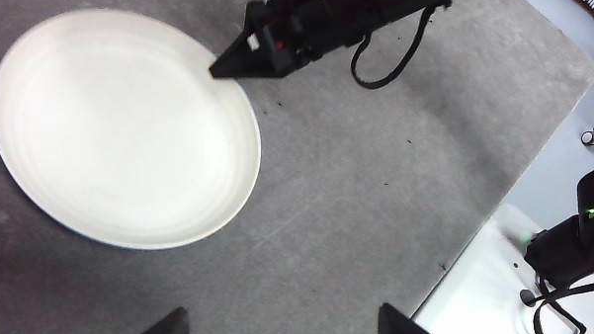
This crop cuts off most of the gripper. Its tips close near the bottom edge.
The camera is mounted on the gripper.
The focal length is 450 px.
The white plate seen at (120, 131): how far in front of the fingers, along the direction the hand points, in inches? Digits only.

11.4

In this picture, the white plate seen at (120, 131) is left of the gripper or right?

left

